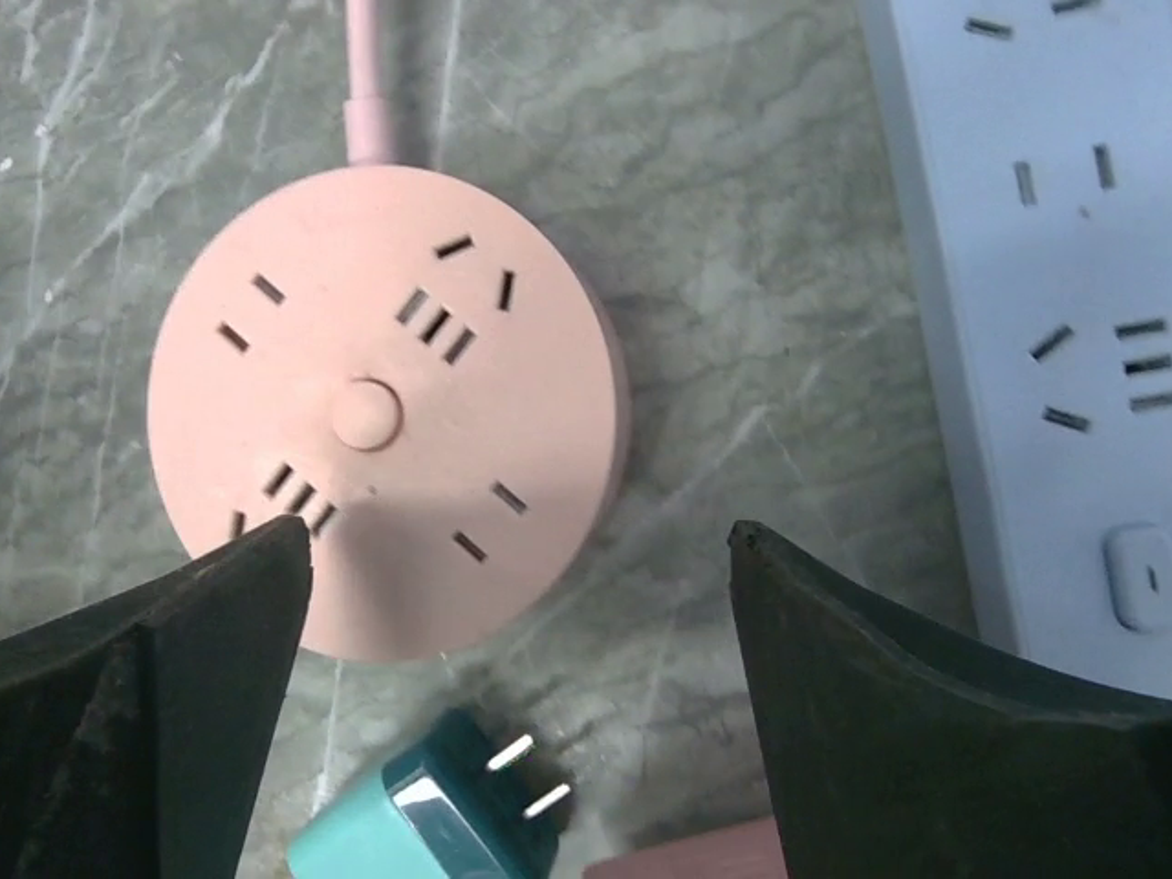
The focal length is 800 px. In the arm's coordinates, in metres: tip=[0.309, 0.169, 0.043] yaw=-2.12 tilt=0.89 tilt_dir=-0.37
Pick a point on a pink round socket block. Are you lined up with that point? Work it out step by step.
Pink round socket block: pixel (389, 394)
Spot straight below the gripper: (523, 532)
Gap right in the image ~ -0.027 m
Gap up in the image ~ 0.027 m
Image right, in the arm's axes = (cos(yaw), sin(yaw)) = (cos(-2.12), sin(-2.12)) = (-0.522, -0.853)
Image up, in the arm's axes = (-sin(yaw), cos(yaw)) = (0.853, -0.522)
Move = gap right * image right + gap up * image up = -0.027 * (-0.522, -0.853) + 0.027 * (0.853, -0.522) = (0.037, 0.009) m
New position = tip + move = (0.309, 0.169) + (0.037, 0.009) = (0.346, 0.178) m
Distance to move = sqrt(0.037**2 + 0.009**2) = 0.038 m
Lined up (within 0.02 m)? 0.038 >= 0.02, so no
